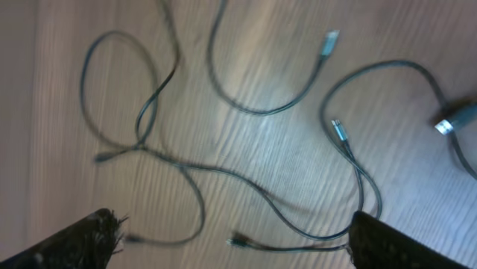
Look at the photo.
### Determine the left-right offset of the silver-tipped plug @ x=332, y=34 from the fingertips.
right by 11.2 cm

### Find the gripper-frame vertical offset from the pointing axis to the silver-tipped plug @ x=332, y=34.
up by 5.9 cm

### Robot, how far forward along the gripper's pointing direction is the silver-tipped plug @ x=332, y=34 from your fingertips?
approximately 23.7 cm

